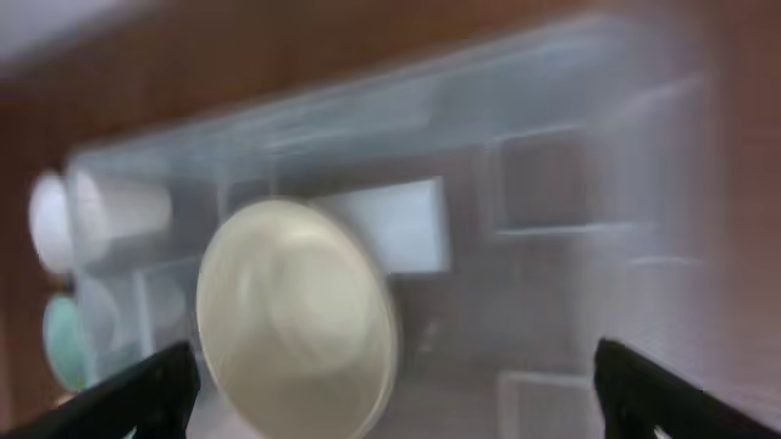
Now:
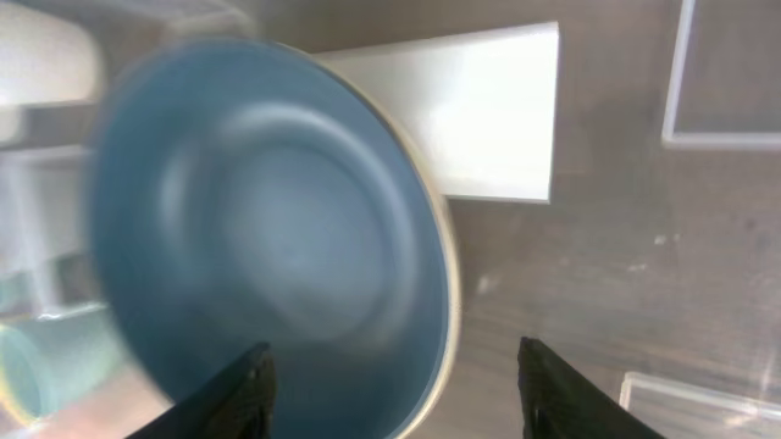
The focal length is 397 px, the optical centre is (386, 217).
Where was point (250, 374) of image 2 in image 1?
on the gripper
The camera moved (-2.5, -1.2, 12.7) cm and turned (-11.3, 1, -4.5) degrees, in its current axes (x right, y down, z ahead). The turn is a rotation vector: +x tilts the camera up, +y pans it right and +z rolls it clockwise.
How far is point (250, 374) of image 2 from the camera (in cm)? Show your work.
In image 1: it moves with the camera, so can't triangulate
Estimated depth ≈ 8.1 cm
